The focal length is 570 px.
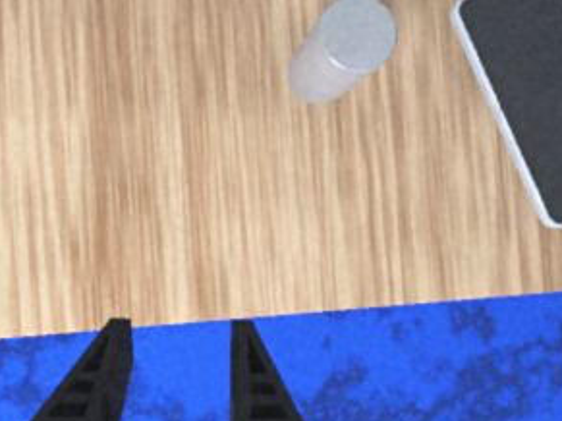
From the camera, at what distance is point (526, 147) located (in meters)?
0.337

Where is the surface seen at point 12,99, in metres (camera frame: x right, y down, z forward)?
(-0.145, -0.060, 0.295)

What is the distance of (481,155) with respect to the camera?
34.1cm

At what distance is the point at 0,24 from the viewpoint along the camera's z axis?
29.4 centimetres

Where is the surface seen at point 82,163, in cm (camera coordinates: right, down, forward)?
(-10.8, -2.6, 30.1)

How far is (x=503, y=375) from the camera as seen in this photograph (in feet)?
1.128

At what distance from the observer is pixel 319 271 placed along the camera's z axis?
1.063ft

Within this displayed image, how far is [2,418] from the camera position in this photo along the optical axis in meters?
0.295

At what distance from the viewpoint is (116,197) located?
1.000 feet

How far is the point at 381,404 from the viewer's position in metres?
0.331
